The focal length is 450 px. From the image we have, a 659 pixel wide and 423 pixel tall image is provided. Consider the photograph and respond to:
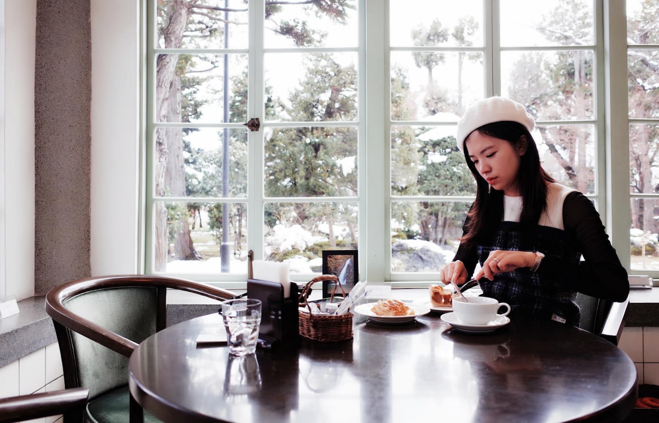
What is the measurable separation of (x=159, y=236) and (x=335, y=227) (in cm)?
103

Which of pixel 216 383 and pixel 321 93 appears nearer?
pixel 216 383

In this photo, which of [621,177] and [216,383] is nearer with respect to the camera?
[216,383]

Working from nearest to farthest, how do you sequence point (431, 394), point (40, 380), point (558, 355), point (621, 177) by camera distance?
point (431, 394) → point (558, 355) → point (40, 380) → point (621, 177)

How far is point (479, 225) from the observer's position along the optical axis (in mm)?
1699

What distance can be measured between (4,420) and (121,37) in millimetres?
2192

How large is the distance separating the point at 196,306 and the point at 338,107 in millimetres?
1337

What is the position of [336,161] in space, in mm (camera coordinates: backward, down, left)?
(-2600, -289, -38)

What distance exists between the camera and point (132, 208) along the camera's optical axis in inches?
96.8

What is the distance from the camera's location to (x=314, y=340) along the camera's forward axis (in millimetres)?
1107

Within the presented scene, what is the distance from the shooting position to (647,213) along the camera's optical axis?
2520mm

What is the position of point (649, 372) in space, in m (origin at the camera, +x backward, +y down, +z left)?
(-2.21, 0.79, -1.58)

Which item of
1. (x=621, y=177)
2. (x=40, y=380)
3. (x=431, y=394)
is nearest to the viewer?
(x=431, y=394)

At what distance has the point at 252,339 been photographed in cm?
102

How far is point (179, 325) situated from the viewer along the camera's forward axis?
1.30 meters

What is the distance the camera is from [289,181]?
2600mm

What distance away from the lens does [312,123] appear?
257 cm

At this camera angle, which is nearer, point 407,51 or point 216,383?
point 216,383

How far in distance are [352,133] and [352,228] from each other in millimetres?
552

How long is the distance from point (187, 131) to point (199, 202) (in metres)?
0.42

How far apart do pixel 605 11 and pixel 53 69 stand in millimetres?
3008

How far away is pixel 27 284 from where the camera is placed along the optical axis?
7.37 ft

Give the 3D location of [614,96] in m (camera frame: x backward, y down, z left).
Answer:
(-2.48, -0.64, -1.58)
